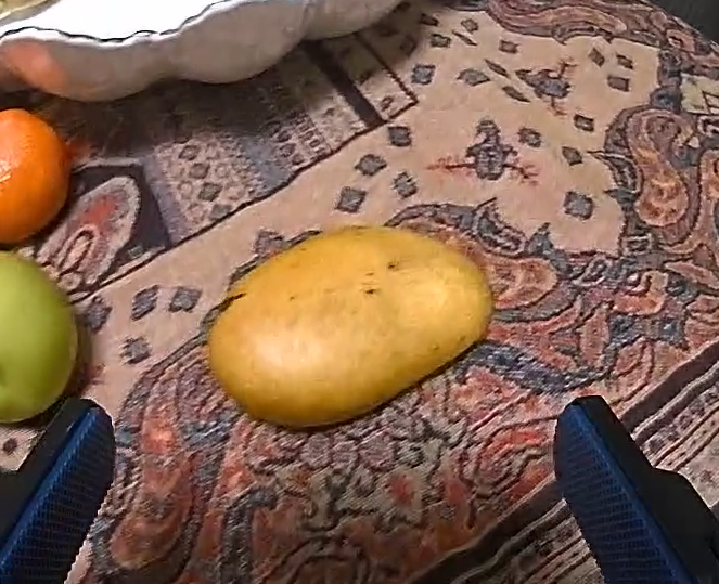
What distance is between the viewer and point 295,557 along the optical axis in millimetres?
164

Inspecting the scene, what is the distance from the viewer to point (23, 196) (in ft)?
0.639

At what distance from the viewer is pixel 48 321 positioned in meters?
0.162

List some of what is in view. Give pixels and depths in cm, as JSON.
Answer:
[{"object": "yellow mango", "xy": [351, 322], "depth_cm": 16.3}]

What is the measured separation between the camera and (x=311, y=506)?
0.561ft

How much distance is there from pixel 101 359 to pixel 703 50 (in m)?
0.284

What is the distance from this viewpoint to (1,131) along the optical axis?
194mm

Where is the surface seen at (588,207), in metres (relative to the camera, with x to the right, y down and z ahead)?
(0.077, -0.027, 0.215)

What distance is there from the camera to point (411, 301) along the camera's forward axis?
170 millimetres

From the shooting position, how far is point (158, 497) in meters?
0.170

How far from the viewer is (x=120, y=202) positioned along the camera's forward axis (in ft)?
0.730

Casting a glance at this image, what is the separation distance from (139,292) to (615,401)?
5.89 inches

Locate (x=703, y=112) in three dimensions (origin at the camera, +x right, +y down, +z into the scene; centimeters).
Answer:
(14.4, -7.1, 24.6)

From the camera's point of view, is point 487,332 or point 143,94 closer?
point 487,332

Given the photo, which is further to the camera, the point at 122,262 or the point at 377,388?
the point at 122,262

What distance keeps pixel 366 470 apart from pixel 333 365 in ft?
0.117

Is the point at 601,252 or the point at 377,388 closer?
the point at 377,388
